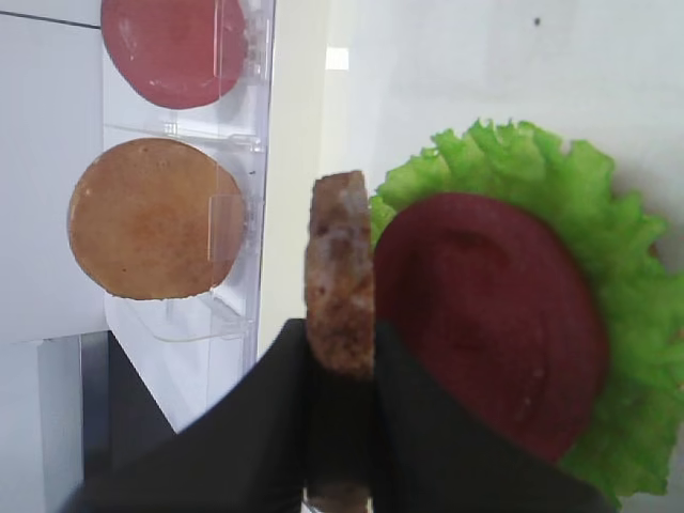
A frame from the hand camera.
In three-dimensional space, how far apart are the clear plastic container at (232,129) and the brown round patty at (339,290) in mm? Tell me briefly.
Around 263 millimetres, point to point.
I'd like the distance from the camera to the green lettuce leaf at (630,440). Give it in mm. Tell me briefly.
Depth: 122 millimetres.
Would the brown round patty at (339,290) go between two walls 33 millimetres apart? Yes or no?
yes
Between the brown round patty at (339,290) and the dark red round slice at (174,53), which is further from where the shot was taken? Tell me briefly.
I'd go with the dark red round slice.
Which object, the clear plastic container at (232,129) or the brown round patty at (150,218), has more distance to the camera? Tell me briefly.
That's the clear plastic container.
